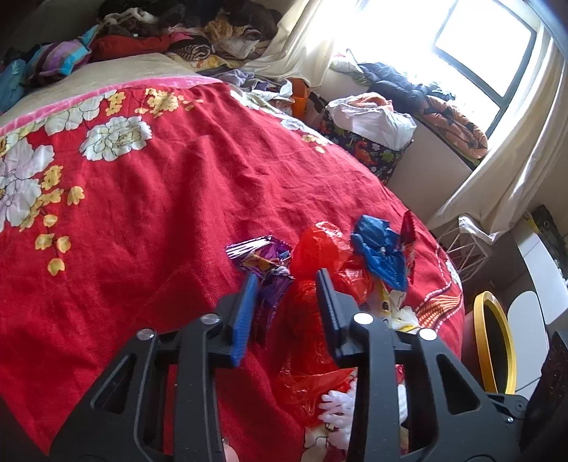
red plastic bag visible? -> yes
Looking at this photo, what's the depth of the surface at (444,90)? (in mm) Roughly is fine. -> 1011
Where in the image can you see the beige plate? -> not found
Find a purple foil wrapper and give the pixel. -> (264,263)
